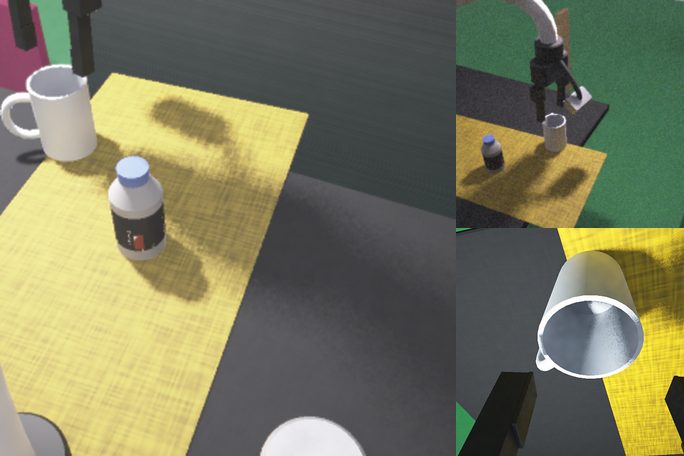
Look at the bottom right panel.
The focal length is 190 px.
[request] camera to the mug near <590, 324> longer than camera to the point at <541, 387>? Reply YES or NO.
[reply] NO.
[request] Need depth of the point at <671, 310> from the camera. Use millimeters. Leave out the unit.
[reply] 199
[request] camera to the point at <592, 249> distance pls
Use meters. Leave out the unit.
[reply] 0.170
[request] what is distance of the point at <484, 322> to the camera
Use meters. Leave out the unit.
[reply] 0.234
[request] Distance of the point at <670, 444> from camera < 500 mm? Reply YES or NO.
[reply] YES.
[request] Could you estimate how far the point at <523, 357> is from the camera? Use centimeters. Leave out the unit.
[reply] 26.6
